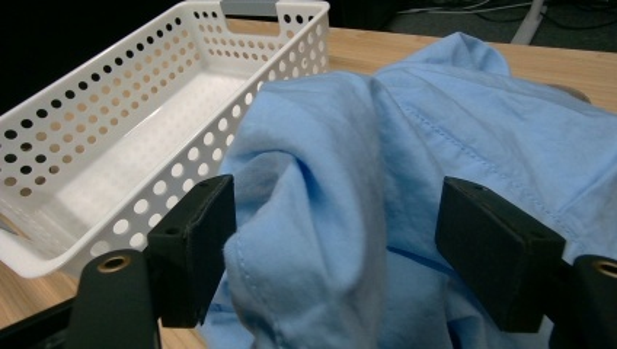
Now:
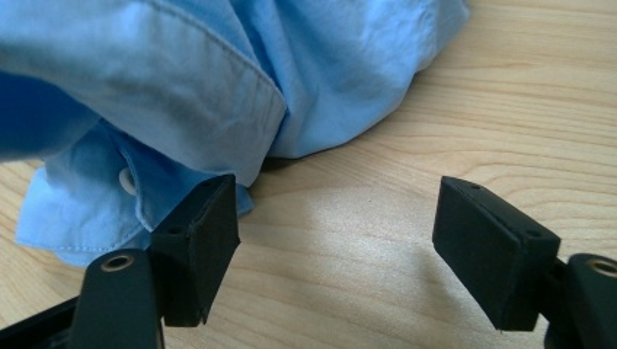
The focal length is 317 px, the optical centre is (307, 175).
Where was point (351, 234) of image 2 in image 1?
out of view
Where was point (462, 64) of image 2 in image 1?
out of view
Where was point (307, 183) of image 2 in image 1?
out of view
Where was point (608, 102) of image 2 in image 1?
out of view
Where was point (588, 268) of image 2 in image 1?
on the gripper
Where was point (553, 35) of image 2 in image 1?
out of view
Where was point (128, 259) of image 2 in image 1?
on the gripper
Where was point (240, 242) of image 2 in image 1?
out of view
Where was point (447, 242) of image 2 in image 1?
on the gripper
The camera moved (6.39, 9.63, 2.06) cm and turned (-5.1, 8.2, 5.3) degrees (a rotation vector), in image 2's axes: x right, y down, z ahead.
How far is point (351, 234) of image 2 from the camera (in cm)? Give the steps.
Match in image 1: out of view, so can't triangulate
Depth ≈ 12.3 cm
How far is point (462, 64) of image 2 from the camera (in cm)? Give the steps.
Match in image 1: out of view, so can't triangulate
Depth ≈ 16.8 cm
